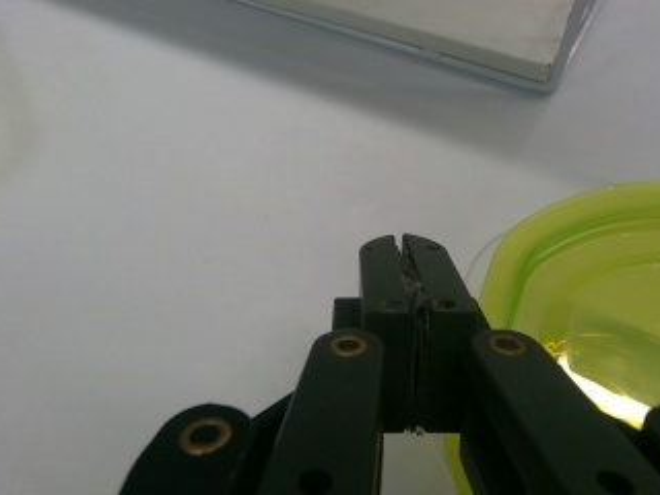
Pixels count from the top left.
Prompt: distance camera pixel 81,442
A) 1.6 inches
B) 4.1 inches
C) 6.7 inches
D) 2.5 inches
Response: C

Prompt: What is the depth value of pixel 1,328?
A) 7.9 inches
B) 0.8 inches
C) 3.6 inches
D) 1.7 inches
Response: A

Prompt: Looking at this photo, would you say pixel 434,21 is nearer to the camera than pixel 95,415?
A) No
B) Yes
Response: A

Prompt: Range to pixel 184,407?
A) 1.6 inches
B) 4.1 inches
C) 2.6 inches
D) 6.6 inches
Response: D

